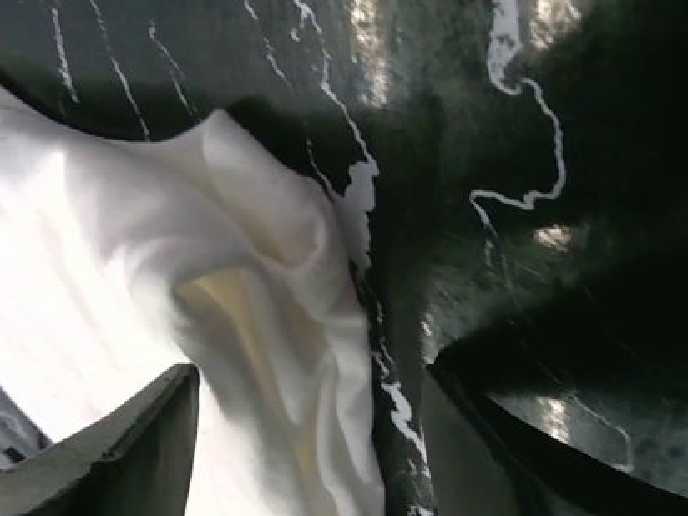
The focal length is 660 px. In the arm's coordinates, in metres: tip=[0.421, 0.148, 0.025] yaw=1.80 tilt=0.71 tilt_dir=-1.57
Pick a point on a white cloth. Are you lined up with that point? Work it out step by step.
White cloth: pixel (94, 263)
Spot straight below the gripper: (335, 352)
Offset right in the image ≈ -0.059 m
Offset up in the image ≈ 0.011 m
Image right, in the arm's axes = (cos(yaw), sin(yaw)) = (cos(1.80), sin(1.80)) = (-0.227, 0.974)
Image up, in the arm's axes = (-sin(yaw), cos(yaw)) = (-0.974, -0.227)
Move = offset right × image right + offset up × image up = -0.059 × (-0.227, 0.974) + 0.011 × (-0.974, -0.227) = (0.003, -0.060) m
Goal = tip + move = (0.421, 0.148) + (0.003, -0.060) = (0.424, 0.088) m
Length of the move = √(0.003² + (-0.060)²) = 0.060 m
Lined up (within 0.02 m)? 0.060 ≥ 0.02, so no
